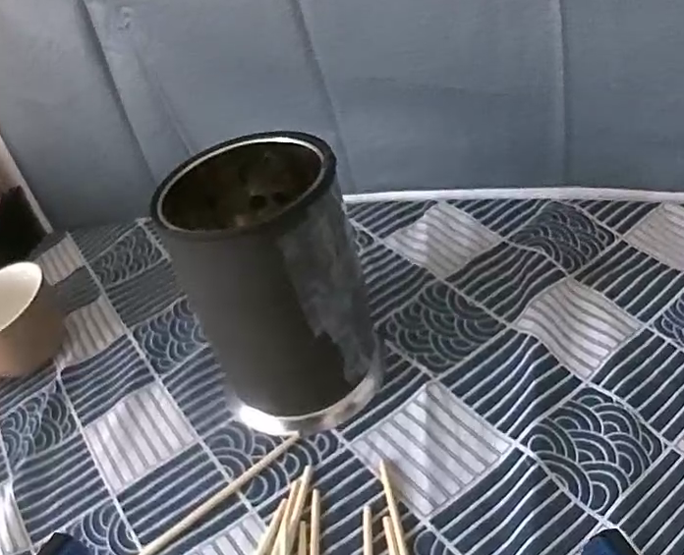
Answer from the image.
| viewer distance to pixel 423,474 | 353 mm |
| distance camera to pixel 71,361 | 494 mm |
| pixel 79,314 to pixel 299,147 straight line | 314 mm |
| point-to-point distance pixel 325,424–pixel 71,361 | 251 mm |
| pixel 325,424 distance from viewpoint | 394 mm |
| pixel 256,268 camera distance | 314 mm |
